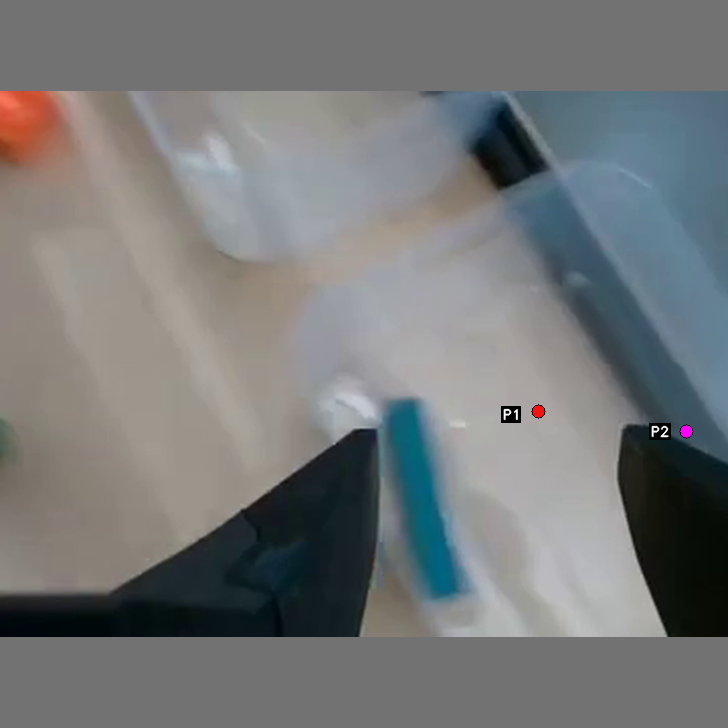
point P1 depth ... 11.0 inches.
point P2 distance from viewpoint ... 10.5 inches.
